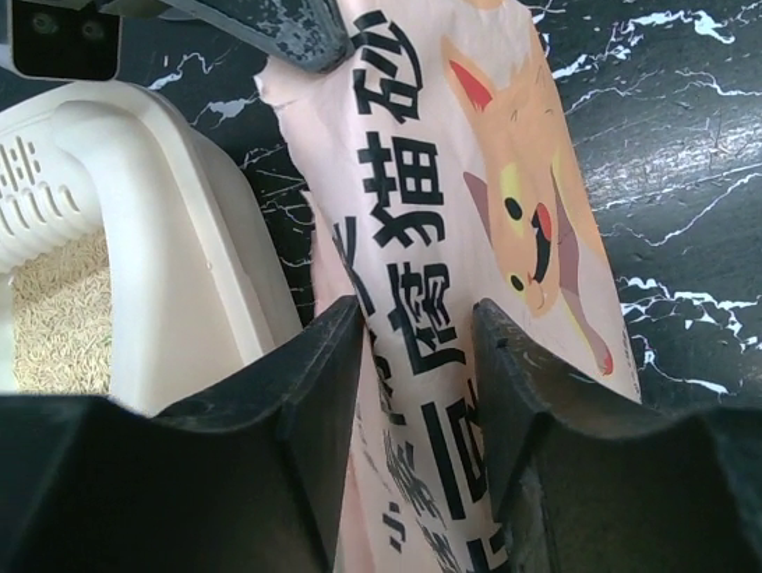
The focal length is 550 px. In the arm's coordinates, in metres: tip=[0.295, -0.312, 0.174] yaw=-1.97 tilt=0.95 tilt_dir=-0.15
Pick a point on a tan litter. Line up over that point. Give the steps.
Tan litter: pixel (63, 287)
Going straight down, the gripper lands at: (416, 313)
Gap right in the image ≈ -0.321 m
Gap up in the image ≈ -0.005 m, ignoring height (the point only appears above the landing spot because of the viewpoint)
Image right, in the arm's axes = (cos(yaw), sin(yaw)) = (cos(-1.97), sin(-1.97)) = (-0.389, -0.921)
Image up, in the arm's axes = (-sin(yaw), cos(yaw)) = (0.921, -0.389)
Move = gap right × image right + gap up × image up = -0.321 × (-0.389, -0.921) + (-0.005) × (0.921, -0.389) = (0.120, 0.298) m
Target = tip + move = (0.295, -0.312) + (0.120, 0.298) = (0.415, -0.014) m
Length of the move = √(0.120² + 0.298²) = 0.321 m
Lined up already (within 0.02 m)? 0.321 ≥ 0.02, so no
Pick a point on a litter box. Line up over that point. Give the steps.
Litter box: pixel (84, 161)
Going straight down, the gripper lands at: (416, 313)
Gap right in the image ≈ -0.180 m
Gap up in the image ≈ 0.060 m
Image right, in the arm's axes = (cos(yaw), sin(yaw)) = (cos(-1.97), sin(-1.97)) = (-0.389, -0.921)
Image up, in the arm's axes = (-sin(yaw), cos(yaw)) = (0.921, -0.389)
Move = gap right × image right + gap up × image up = -0.180 × (-0.389, -0.921) + 0.060 × (0.921, -0.389) = (0.125, 0.142) m
Target = tip + move = (0.295, -0.312) + (0.125, 0.142) = (0.420, -0.170) m
Length of the move = √(0.125² + 0.142²) = 0.189 m
Lined up already (within 0.02 m)? 0.189 ≥ 0.02, so no
